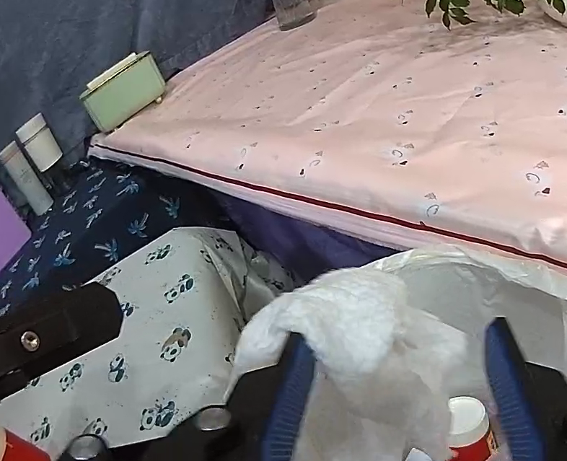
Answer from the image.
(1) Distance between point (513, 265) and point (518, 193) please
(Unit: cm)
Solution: Around 5.5 centimetres
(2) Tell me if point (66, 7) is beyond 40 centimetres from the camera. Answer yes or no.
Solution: Yes
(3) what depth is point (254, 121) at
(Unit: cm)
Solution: Around 59.3 centimetres
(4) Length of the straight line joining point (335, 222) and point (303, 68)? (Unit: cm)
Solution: Around 42.8 centimetres
